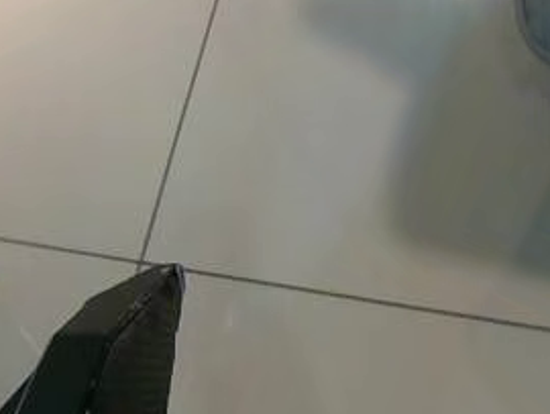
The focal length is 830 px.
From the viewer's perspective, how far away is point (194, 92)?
3.347 ft

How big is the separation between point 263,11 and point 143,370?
0.97m

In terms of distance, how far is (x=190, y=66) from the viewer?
3.405 feet

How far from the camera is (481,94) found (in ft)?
3.00

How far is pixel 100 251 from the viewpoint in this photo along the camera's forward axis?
97.5 centimetres

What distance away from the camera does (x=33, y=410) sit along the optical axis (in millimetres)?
82

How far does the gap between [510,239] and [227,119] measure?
0.36 m

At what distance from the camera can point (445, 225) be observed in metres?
0.87

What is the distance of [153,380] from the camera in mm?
101

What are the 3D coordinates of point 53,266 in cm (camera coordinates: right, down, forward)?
(-25.1, 6.7, 99.2)

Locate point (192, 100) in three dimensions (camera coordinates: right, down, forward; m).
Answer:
(-0.096, -0.129, 1.015)

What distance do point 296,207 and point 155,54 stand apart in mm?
290

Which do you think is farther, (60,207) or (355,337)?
(60,207)

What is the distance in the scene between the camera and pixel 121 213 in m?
0.99

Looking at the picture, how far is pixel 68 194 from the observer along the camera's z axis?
3.333 feet

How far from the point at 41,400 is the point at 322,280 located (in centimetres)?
81.0

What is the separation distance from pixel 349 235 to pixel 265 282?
10.4 cm

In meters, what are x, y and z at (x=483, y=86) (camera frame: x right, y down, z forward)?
(0.239, -0.137, 0.919)

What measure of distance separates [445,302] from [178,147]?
366 mm
